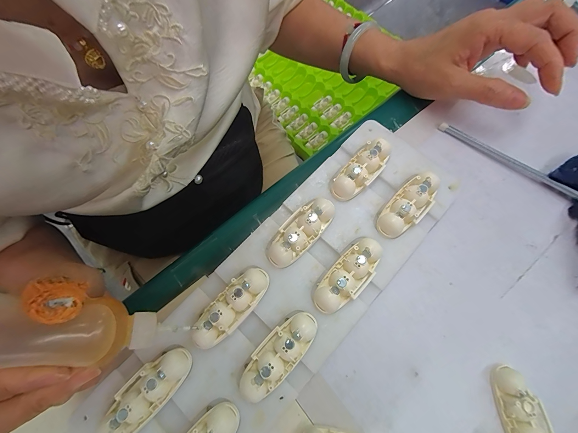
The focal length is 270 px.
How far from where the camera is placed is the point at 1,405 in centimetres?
12.1

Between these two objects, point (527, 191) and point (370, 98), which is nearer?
point (527, 191)

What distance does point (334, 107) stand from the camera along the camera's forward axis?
24.91 inches

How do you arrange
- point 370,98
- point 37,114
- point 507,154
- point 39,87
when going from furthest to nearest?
1. point 370,98
2. point 507,154
3. point 37,114
4. point 39,87

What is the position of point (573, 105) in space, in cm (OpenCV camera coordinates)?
(27.9, -10.9, 27.3)

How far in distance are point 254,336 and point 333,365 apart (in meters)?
0.063

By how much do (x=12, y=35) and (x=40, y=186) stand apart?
0.110 meters

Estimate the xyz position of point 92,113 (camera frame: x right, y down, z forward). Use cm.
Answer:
(-14.9, -7.8, 20.6)

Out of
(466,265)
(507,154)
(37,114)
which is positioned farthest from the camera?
(507,154)

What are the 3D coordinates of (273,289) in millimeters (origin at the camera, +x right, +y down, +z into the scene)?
(-12, 53, 199)

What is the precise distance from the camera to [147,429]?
17.1 cm

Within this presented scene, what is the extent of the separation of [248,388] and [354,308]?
86 millimetres

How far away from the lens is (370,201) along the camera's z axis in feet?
0.726

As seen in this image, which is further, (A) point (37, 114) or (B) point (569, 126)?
(B) point (569, 126)

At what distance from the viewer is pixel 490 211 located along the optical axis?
238 mm

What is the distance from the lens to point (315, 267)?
0.204 m

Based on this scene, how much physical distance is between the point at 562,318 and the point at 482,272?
0.206 ft

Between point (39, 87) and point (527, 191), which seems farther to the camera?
point (527, 191)

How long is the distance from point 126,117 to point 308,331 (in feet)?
0.717

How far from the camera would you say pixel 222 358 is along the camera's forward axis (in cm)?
18.3

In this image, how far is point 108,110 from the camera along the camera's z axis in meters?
0.214

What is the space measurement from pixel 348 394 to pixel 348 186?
151 mm

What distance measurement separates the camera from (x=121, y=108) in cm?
21.9
